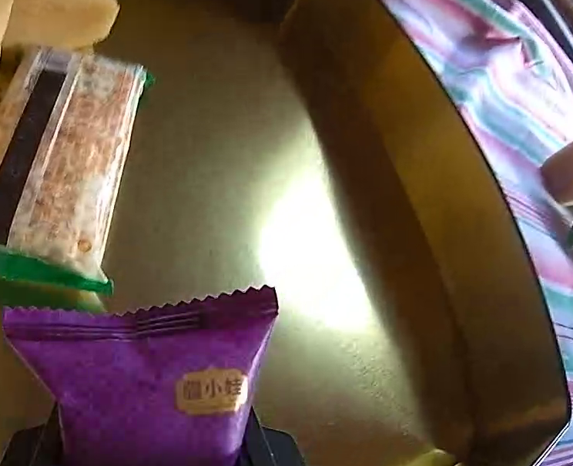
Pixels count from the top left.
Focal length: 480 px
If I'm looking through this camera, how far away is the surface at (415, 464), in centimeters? Estimated at 18 centimeters.
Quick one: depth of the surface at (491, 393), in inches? 8 inches or so.
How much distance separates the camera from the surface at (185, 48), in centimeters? Somewhere near 22 centimeters.
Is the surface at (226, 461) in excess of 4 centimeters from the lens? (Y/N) Y
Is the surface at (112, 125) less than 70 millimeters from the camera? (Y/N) N
